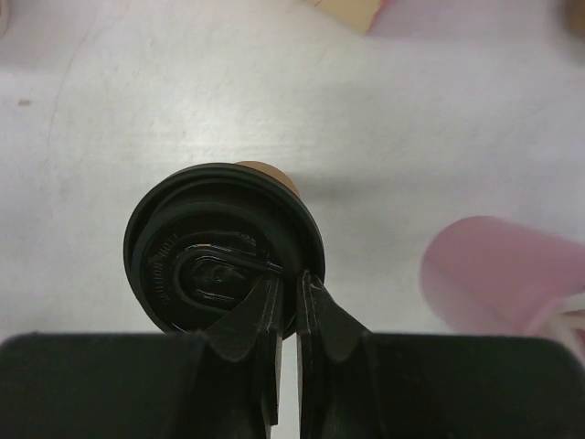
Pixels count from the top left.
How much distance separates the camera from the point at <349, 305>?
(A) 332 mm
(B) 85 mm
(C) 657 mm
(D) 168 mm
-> A
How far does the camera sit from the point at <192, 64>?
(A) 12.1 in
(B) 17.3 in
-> A
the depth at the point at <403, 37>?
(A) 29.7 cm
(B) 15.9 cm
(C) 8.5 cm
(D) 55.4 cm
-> A
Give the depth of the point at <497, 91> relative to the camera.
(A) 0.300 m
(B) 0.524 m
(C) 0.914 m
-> A
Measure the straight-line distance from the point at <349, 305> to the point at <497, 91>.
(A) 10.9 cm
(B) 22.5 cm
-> B
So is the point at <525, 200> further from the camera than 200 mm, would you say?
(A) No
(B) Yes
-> B
